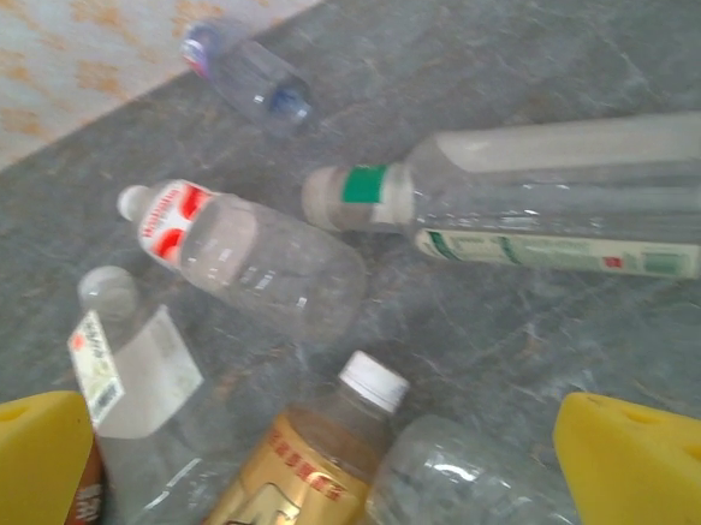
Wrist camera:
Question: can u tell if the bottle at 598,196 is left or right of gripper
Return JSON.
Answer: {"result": "right"}

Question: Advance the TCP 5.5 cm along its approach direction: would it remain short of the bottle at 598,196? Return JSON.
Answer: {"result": true}

